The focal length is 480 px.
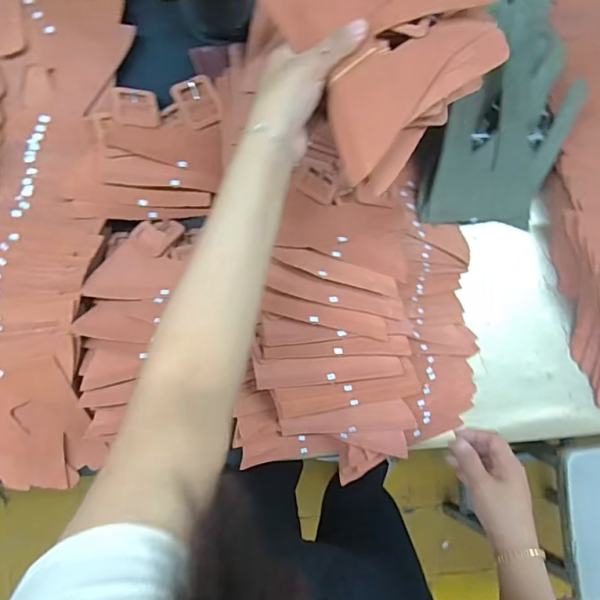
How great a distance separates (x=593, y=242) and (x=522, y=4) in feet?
0.912

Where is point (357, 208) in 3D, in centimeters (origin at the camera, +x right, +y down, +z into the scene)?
(6.2, -9.7, 52.9)

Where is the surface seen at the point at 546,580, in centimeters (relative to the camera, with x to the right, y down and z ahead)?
(21.9, 25.2, 41.3)

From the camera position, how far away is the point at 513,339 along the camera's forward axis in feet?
2.049

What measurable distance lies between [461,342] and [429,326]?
0.063 meters

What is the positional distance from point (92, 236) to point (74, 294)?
0.214ft

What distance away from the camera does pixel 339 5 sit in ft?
1.332

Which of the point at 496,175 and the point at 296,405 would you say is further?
the point at 496,175

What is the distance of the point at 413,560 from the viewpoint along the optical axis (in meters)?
0.707

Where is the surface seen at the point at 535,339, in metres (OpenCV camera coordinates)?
(0.307, 0.054, 0.629)

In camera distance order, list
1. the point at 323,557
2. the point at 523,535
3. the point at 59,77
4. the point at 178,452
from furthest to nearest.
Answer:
the point at 59,77 > the point at 323,557 > the point at 523,535 > the point at 178,452

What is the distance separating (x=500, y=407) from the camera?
0.630 meters

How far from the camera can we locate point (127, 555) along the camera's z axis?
197 millimetres

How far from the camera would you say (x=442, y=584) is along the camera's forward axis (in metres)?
1.310

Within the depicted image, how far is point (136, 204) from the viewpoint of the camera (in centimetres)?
53.4

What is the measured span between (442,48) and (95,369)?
43.9 cm

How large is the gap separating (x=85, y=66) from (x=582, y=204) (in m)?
0.592

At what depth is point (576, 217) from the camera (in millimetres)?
597

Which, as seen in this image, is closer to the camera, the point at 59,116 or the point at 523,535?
the point at 523,535

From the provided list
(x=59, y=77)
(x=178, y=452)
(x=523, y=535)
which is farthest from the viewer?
(x=59, y=77)

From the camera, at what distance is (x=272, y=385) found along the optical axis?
50.9cm

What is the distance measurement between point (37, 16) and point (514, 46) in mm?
500

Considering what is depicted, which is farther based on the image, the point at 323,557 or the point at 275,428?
the point at 275,428
